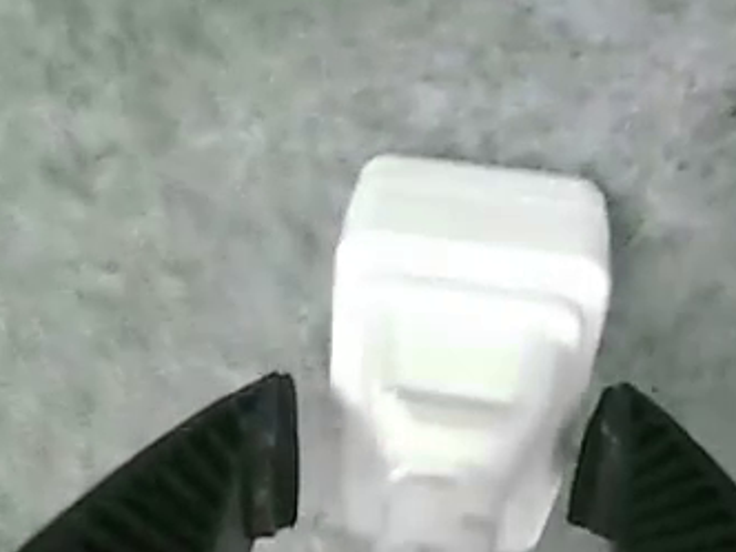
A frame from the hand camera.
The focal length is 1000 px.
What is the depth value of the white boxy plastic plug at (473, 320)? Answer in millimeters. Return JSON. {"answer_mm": 109}
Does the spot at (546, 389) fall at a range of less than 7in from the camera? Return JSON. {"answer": true}
